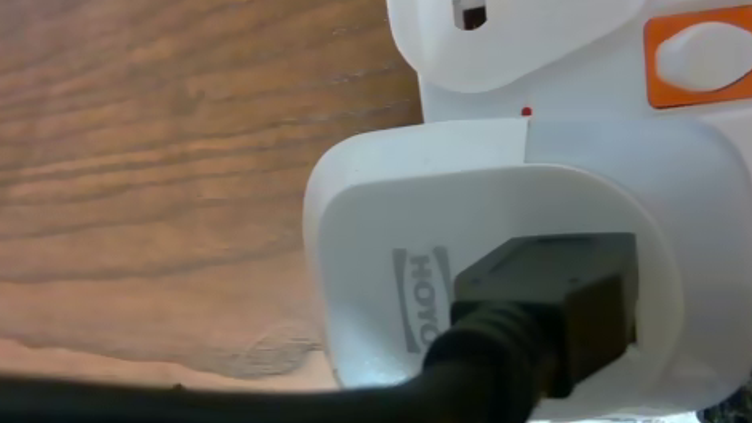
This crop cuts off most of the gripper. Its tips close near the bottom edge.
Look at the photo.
move to the white adapter at pixel column 428, row 191 in tool frame	0.0 cm to the left, 4.6 cm up, 0.4 cm back
